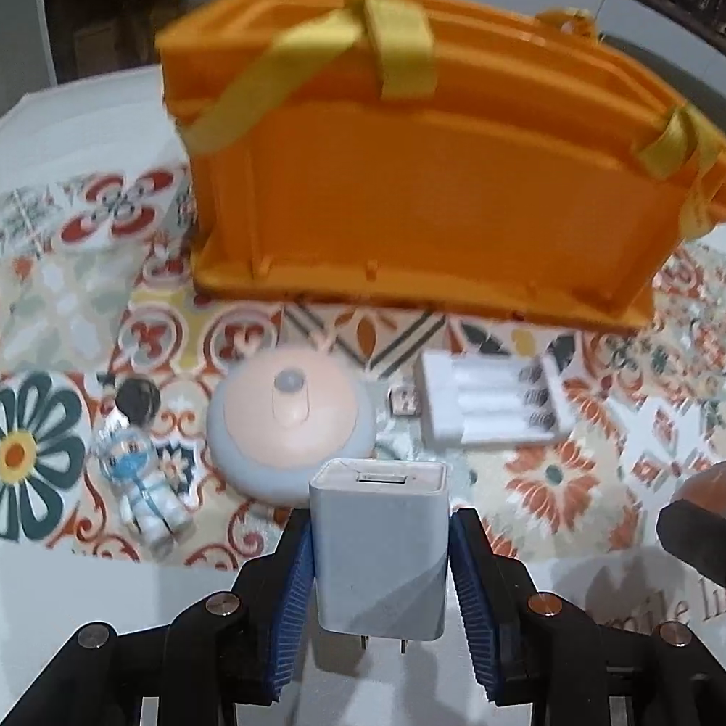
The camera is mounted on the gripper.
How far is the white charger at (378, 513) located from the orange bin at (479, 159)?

About 5.9 inches.

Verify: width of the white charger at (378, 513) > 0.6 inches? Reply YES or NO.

YES.

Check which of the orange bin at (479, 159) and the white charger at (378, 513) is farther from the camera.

The orange bin.

